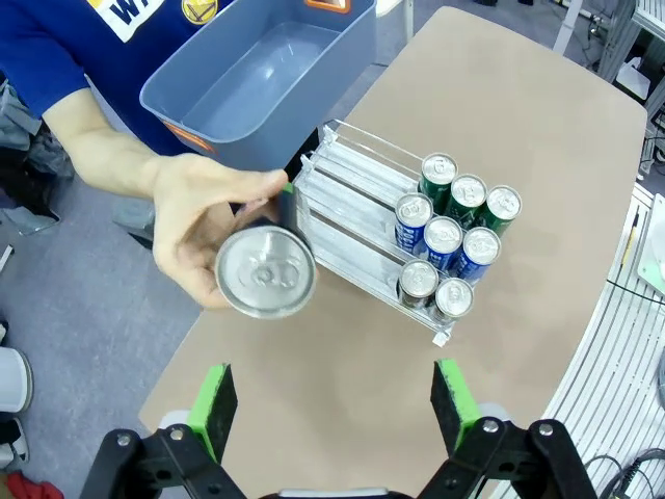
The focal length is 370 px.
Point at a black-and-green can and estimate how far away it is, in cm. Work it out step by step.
Location: (437, 168)
Edges: (421, 177), (450, 187)
Size in pixels = √((450 - 421)² + (187 - 177)²) = 31 px
Physical size ≈ 4.3 cm
Distance from the camera = focal length · physical size / size in pixels = 370 · 4.3 / 31 = 51.3 cm
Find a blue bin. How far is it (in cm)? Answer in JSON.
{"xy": [245, 90], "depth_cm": 48.5}
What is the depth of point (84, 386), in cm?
153.9
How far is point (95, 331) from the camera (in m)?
1.627
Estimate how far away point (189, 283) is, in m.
0.286
